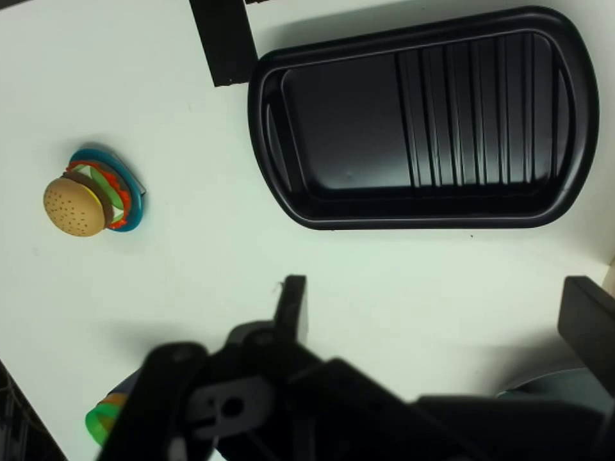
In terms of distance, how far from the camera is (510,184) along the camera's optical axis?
13.98 inches

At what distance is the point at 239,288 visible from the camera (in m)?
0.536

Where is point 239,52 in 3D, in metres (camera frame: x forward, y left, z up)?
(0.403, 0.057, 0.151)

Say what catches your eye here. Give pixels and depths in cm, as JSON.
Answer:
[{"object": "burger toy", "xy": [79, 204], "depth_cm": 49.3}, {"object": "plate", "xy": [560, 387], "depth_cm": 41.7}, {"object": "black tray", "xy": [344, 135], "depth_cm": 39.3}]

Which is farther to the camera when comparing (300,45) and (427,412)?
(300,45)

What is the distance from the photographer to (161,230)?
0.541m

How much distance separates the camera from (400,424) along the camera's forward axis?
79 mm

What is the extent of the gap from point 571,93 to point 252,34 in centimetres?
24.7

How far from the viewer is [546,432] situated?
0.276ft

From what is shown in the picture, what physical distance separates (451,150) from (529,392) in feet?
0.780

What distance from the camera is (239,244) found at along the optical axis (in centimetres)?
50.4

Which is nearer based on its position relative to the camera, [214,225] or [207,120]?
[207,120]

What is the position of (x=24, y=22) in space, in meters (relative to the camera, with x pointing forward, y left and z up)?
(0.477, 0.273, 0.202)

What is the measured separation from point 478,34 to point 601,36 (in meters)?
0.077

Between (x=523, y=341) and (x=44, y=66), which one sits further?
(x=44, y=66)

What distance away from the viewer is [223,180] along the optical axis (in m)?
0.472

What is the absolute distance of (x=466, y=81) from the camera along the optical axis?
33.1 cm

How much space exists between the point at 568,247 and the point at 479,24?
189mm
